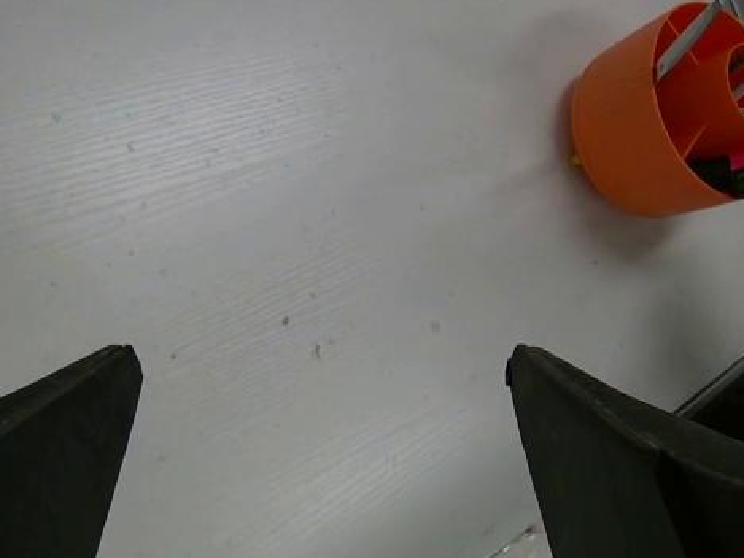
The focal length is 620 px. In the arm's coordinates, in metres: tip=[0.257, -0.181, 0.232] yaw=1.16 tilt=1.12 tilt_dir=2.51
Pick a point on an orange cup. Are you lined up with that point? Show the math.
Orange cup: at (638, 129)
Where the gripper would land if lowered vertically: (173, 386)
Gap right in the picture ≈ 0.296 m
Gap up in the picture ≈ 0.178 m
Picture right, in the arm's axes = (cos(yaw), sin(yaw)) = (cos(1.16), sin(1.16)) = (0.399, 0.917)
Picture up, in the arm's axes = (-sin(yaw), cos(yaw)) = (-0.917, 0.399)
Move = gap right × picture right + gap up × picture up = 0.296 × (0.399, 0.917) + 0.178 × (-0.917, 0.399) = (-0.045, 0.342) m
New position = tip + move = (0.257, -0.181) + (-0.045, 0.342) = (0.212, 0.161) m
Distance to move = √((-0.045)² + 0.342²) = 0.345 m
Lined up (within 0.02 m)? 0.345 ≥ 0.02, so no
